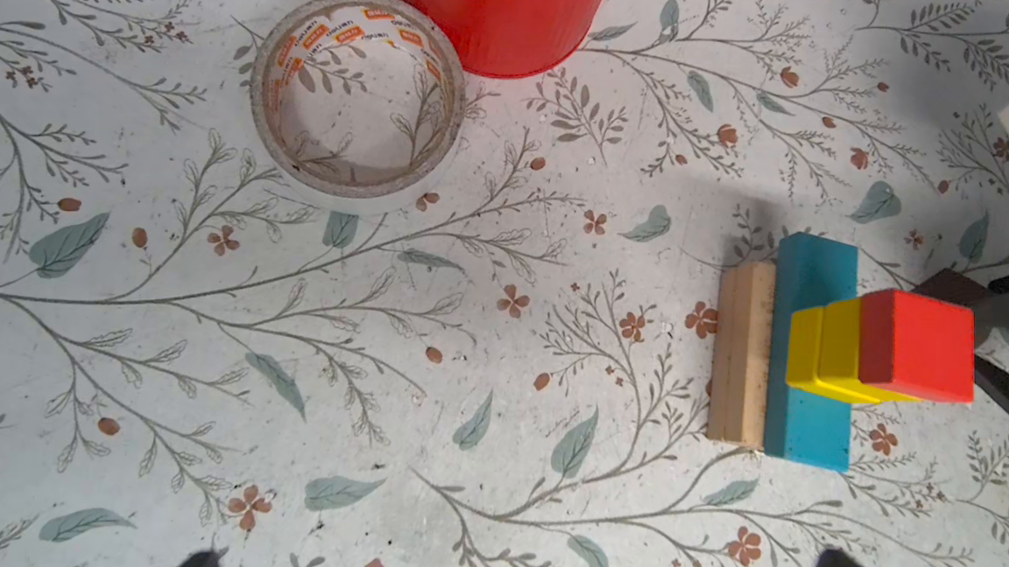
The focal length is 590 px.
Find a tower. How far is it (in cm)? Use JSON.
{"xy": [812, 351], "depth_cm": 22.8}
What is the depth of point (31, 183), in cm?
24.6
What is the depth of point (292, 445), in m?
0.243
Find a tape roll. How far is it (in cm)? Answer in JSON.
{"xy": [356, 100], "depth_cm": 27.9}
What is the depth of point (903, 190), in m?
0.323
